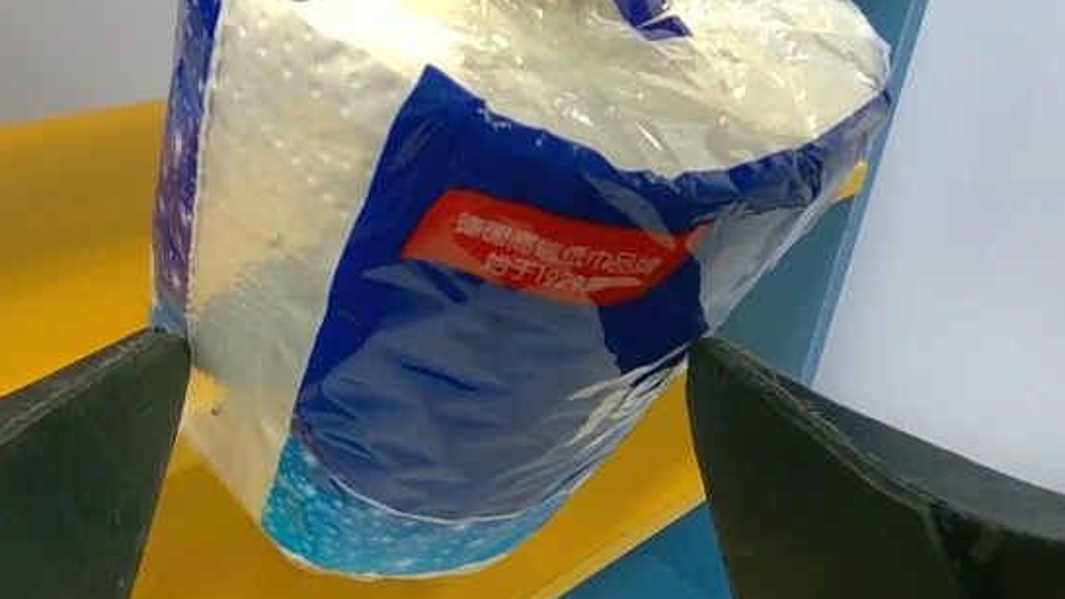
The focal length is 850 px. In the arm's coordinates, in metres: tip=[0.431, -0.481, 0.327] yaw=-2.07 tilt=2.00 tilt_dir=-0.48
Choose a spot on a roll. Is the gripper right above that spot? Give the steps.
Roll: pixel (496, 227)
Where the gripper would land: (424, 486)
Gap right in the image ~ 0.007 m
Gap up in the image ~ -0.040 m (measured in the arm's xy plane; from this camera angle, the point appears above the landing spot)
Image right, in the arm's axes = (cos(yaw), sin(yaw)) = (cos(-2.07), sin(-2.07)) = (-0.479, -0.878)
Image up, in the arm's axes = (-sin(yaw), cos(yaw)) = (0.878, -0.479)
Move = gap right * image right + gap up * image up = 0.007 * (-0.479, -0.878) + (-0.040) * (0.878, -0.479) = (-0.038, 0.013) m
New position = tip + move = (0.431, -0.481) + (-0.038, 0.013) = (0.393, -0.468) m
Length of the move = sqrt((-0.038)**2 + 0.013**2) = 0.040 m
Lined up (within 0.02 m)? 0.040 >= 0.02, so no
